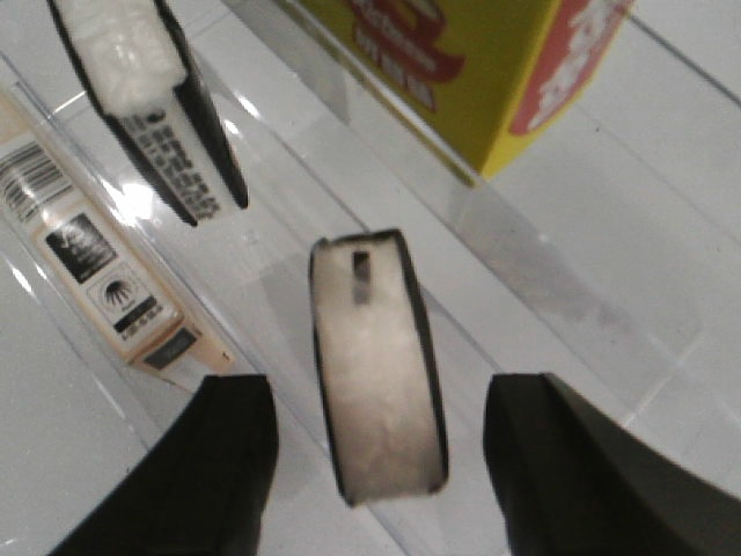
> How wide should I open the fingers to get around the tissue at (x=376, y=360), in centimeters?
2.5 cm or so.
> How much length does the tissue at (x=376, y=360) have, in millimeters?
Roughly 55 mm at its longest.
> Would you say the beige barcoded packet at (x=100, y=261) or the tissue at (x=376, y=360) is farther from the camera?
The farther one is the beige barcoded packet.
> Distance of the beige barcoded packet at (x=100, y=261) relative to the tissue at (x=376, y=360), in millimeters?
Somewhere around 116 mm.
